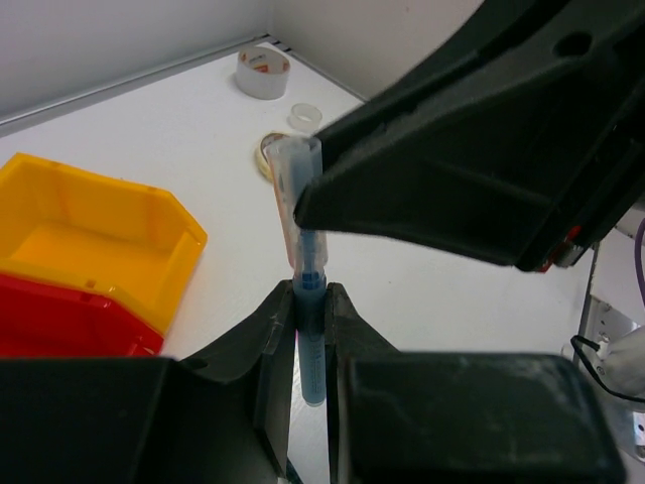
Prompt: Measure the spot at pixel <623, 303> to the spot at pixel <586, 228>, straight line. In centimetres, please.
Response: Approx. 56.8 centimetres.

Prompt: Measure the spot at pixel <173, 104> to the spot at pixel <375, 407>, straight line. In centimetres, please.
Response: Approx. 62.0 centimetres.

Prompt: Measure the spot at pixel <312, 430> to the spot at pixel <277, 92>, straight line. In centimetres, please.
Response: Approx. 51.2 centimetres.

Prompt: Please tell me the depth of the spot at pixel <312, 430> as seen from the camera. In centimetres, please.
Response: Approx. 35.1 centimetres.

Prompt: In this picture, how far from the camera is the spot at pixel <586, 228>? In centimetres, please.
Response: Approx. 12.1 centimetres.

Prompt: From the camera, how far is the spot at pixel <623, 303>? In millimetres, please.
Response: Approx. 561 millimetres.

